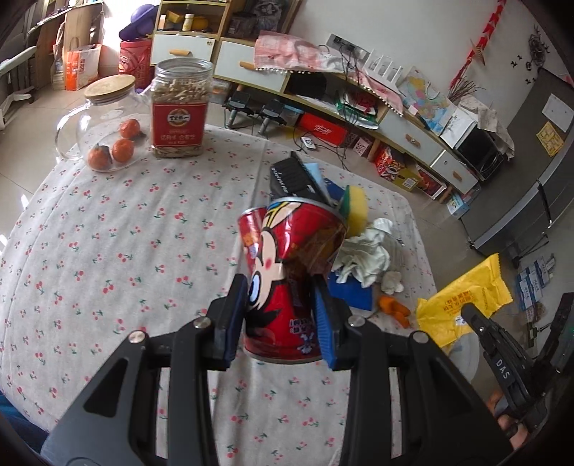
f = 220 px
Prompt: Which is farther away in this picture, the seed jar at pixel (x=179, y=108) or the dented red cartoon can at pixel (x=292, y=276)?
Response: seed jar

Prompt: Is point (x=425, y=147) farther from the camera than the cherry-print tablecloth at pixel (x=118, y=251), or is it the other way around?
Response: point (x=425, y=147)

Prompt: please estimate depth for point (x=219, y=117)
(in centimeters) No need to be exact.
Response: 99

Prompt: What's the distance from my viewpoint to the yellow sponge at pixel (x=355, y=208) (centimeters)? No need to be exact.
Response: 28

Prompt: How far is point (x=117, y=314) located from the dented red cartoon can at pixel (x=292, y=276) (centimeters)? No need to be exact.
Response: 20

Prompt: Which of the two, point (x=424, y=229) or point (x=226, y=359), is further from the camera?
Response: point (x=424, y=229)

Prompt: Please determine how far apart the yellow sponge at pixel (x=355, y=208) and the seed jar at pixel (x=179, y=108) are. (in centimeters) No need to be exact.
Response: 27

